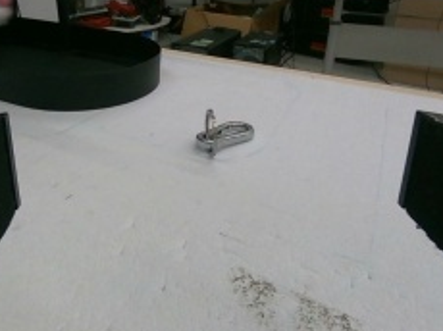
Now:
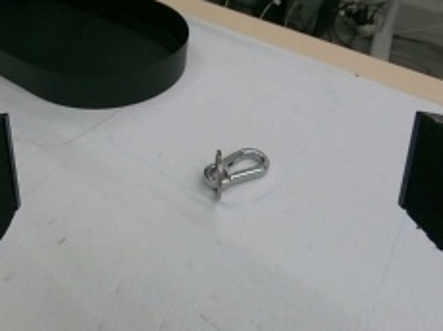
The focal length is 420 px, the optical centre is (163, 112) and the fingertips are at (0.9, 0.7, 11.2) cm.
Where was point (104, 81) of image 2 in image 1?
[90, 80]
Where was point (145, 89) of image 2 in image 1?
[128, 91]
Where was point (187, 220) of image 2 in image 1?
[188, 173]
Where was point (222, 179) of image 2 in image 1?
[215, 139]
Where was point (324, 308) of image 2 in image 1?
[333, 217]
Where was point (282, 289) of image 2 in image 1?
[290, 209]
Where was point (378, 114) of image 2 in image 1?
[339, 97]
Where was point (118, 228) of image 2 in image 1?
[123, 183]
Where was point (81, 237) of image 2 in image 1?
[88, 193]
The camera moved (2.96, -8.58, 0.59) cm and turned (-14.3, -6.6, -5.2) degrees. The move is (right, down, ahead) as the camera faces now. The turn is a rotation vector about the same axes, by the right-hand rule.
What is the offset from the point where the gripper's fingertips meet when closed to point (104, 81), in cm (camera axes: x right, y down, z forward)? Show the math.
In image 1: (90, 80)
Lens distortion: small
With the camera's turn undone = (90, 80) rotated by (14.3, 6.6, 5.2) degrees = (145, -33)
Parallax in y = -33 - 81 = -114 px
Pixels from centre = -33 - 112 = -145 px
Depth = (focal length * move down - pixels from centre * move ahead) / parallax = (420 * (-8.58) - (-145) * 0.59) / (-114) = (-3603.6 - (-85.55)) / (-114) = -3518.05 / (-114) = 30.9 cm
Right of the camera = (x - centre x) * depth / focal length = (104 - 163) * 30.9 / 420 = -4.3 cm
Down from the camera = (y - centre y) * depth / focal length = (81 - 112) * 30.9 / 420 = -2.3 cm
Offset = (right, down, depth) - fingertips = (-4.3, -2.3, 30.9) - (0.9, 0.7, 11.2) = (-5.2, -3.0, 19.7) cm
Is that point where the fingertips would close? no
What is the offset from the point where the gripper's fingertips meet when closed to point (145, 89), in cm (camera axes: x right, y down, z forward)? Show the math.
In image 1: (128, 91)
Lens distortion: small
With the camera's turn undone = (128, 91) rotated by (14.3, 6.6, 5.2) degrees = (183, -19)
Parallax in y = -19 - 89 = -108 px
Pixels from centre = -19 - 112 = -131 px
Depth = (focal length * move down - pixels from centre * move ahead) / parallax = (420 * (-8.58) - (-131) * 0.59) / (-108) = (-3603.6 - (-77.29)) / (-108) = -3526.31 / (-108) = 32.7 cm
Right of the camera = (x - centre x) * depth / focal length = (145 - 163) * 32.7 / 420 = -1.4 cm
Down from the camera = (y - centre y) * depth / focal length = (89 - 112) * 32.7 / 420 = -1.8 cm
Offset = (right, down, depth) - fingertips = (-1.4, -1.8, 32.7) - (0.9, 0.7, 11.2) = (-2.3, -2.5, 21.5) cm
Is that point where the fingertips would close? no
